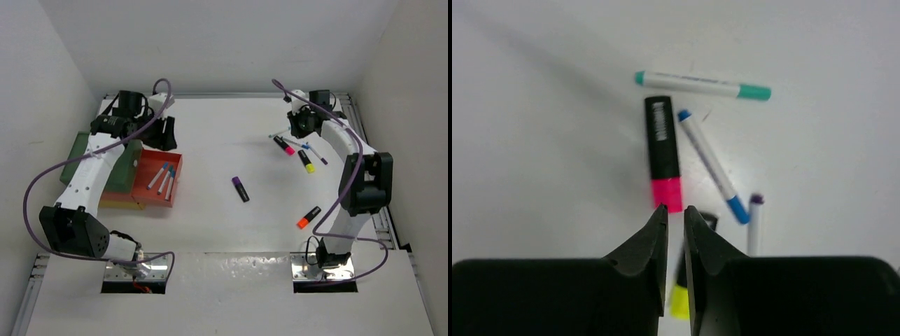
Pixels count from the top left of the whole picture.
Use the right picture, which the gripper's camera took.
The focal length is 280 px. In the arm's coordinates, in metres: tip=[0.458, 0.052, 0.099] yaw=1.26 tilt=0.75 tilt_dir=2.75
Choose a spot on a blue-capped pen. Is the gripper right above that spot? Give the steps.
Blue-capped pen: at (711, 164)
Where the gripper would land: (669, 184)
Error right in the image ≈ 0.040 m
Error up in the image ≈ 0.015 m
Image right, in the arm's axes = (cos(yaw), sin(yaw)) = (cos(1.26), sin(1.26)) = (0.306, 0.952)
Image up, in the arm's axes = (-sin(yaw), cos(yaw)) = (-0.952, 0.306)
Move = error right × image right + error up × image up = 0.040 × (0.306, 0.952) + 0.015 × (-0.952, 0.306) = (-0.002, 0.043) m
New position = tip + move = (0.458, 0.052) + (-0.002, 0.043) = (0.456, 0.095) m
Distance to move = √((-0.002)² + 0.043²) = 0.043 m
Lined up (within 0.02 m)? 0.043 ≥ 0.02, so no
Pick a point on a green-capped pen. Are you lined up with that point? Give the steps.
Green-capped pen: at (700, 84)
Where the gripper would land: (669, 184)
Error right in the image ≈ 0.030 m
Error up in the image ≈ 0.087 m
Image right, in the arm's axes = (cos(yaw), sin(yaw)) = (cos(1.26), sin(1.26)) = (0.306, 0.952)
Image up, in the arm's axes = (-sin(yaw), cos(yaw)) = (-0.952, 0.306)
Move = error right × image right + error up × image up = 0.030 × (0.306, 0.952) + 0.087 × (-0.952, 0.306) = (-0.074, 0.055) m
New position = tip + move = (0.458, 0.052) + (-0.074, 0.055) = (0.384, 0.107) m
Distance to move = √((-0.074)² + 0.055²) = 0.092 m
Lined up (within 0.02 m)? 0.092 ≥ 0.02, so no
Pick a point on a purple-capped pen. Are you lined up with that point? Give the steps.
Purple-capped pen: at (753, 226)
Where the gripper would land: (669, 184)
Error right in the image ≈ 0.083 m
Error up in the image ≈ -0.047 m
Image right, in the arm's axes = (cos(yaw), sin(yaw)) = (cos(1.26), sin(1.26)) = (0.306, 0.952)
Image up, in the arm's axes = (-sin(yaw), cos(yaw)) = (-0.952, 0.306)
Move = error right × image right + error up × image up = 0.083 × (0.306, 0.952) + (-0.047) × (-0.952, 0.306) = (0.070, 0.065) m
New position = tip + move = (0.458, 0.052) + (0.070, 0.065) = (0.528, 0.117) m
Distance to move = √(0.070² + 0.065²) = 0.096 m
Lined up (within 0.02 m)? 0.096 ≥ 0.02, so no
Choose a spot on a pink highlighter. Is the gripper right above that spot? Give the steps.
Pink highlighter: at (663, 156)
Where the gripper would land: (669, 184)
Error right in the image ≈ -0.004 m
Error up in the image ≈ 0.024 m
Image right, in the arm's axes = (cos(yaw), sin(yaw)) = (cos(1.26), sin(1.26)) = (0.306, 0.952)
Image up, in the arm's axes = (-sin(yaw), cos(yaw)) = (-0.952, 0.306)
Move = error right × image right + error up × image up = -0.004 × (0.306, 0.952) + 0.024 × (-0.952, 0.306) = (-0.024, 0.004) m
New position = tip + move = (0.458, 0.052) + (-0.024, 0.004) = (0.434, 0.056) m
Distance to move = √((-0.024)² + 0.004²) = 0.024 m
Lined up (within 0.02 m)? 0.024 ≥ 0.02, so no
